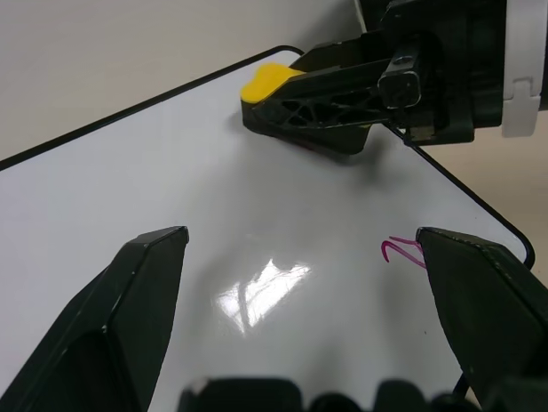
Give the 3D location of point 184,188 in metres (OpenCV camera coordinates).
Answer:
(-0.041, -0.008, 0.161)

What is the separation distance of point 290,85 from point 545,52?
89 mm

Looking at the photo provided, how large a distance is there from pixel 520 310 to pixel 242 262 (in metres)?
0.104

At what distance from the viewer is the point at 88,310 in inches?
2.44

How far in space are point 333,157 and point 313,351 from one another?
0.332ft

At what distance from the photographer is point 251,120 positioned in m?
0.180

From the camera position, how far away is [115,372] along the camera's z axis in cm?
6.3

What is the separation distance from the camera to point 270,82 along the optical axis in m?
0.172

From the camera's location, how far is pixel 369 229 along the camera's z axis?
170mm

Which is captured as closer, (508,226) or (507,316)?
(507,316)

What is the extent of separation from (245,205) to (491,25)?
11.5cm

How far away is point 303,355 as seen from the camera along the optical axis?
0.432ft

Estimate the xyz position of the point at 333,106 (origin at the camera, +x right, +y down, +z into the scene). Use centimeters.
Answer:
(2.4, -4.1, 14.2)

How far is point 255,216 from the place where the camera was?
16.3 cm

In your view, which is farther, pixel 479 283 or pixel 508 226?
pixel 508 226

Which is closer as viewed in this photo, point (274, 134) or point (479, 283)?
point (479, 283)

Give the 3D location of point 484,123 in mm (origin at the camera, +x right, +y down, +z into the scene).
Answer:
(81, -32, 133)

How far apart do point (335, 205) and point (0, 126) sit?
17.2 centimetres

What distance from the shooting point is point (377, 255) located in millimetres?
162

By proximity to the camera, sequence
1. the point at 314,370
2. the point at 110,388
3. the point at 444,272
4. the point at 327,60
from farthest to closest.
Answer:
the point at 327,60
the point at 314,370
the point at 444,272
the point at 110,388

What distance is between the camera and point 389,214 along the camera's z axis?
0.579ft

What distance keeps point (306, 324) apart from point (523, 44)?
12.1 centimetres

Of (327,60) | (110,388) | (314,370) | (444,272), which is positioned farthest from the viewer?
(327,60)
